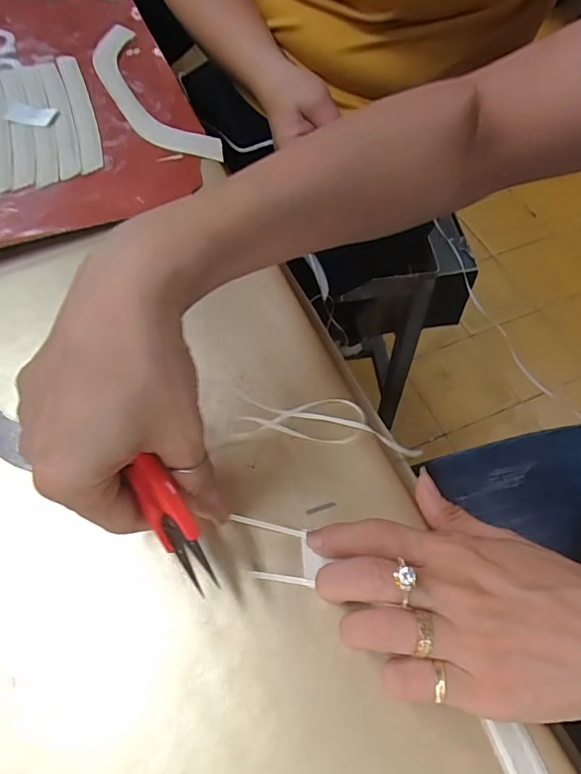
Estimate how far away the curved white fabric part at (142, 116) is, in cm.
46.5
